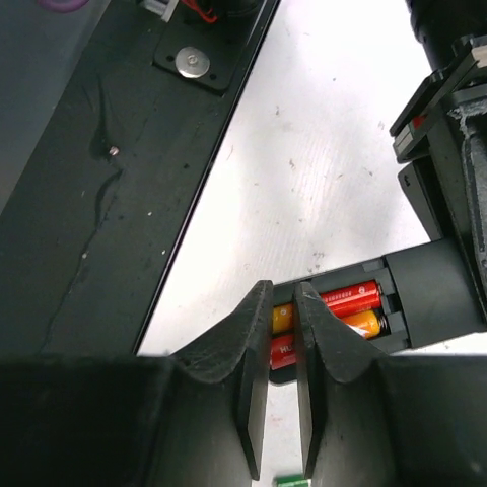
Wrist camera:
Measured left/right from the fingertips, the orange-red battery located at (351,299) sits 1.0 in right.
